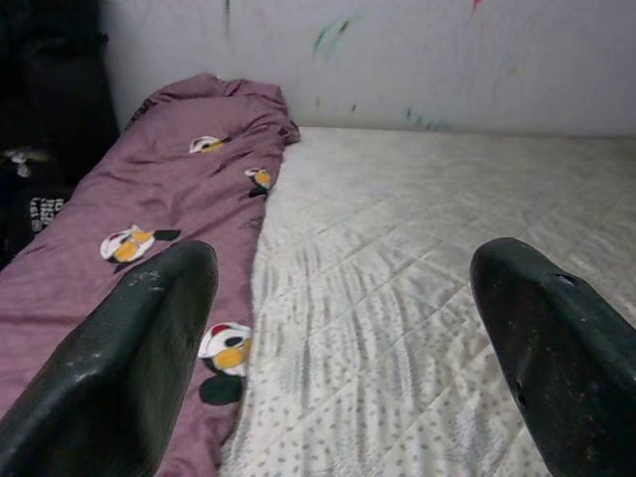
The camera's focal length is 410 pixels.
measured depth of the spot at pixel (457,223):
84.8 cm
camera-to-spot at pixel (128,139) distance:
100.6 cm
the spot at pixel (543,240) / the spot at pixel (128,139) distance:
98.1 cm
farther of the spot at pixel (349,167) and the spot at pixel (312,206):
The spot at pixel (349,167)
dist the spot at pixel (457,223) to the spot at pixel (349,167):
33.5 cm
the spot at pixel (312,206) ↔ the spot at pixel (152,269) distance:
81.0 cm
